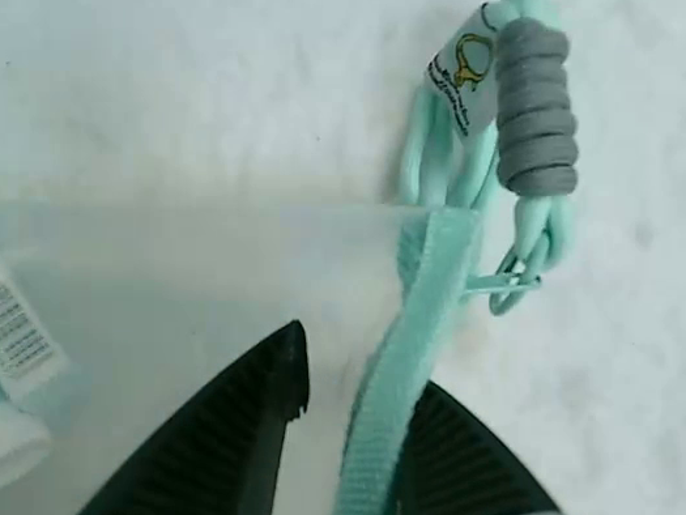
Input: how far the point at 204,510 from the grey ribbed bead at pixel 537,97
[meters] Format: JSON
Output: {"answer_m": 0.100}
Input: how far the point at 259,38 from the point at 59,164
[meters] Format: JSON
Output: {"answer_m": 0.076}
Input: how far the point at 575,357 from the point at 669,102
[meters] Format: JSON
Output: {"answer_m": 0.080}
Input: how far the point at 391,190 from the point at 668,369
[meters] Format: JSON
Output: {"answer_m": 0.095}
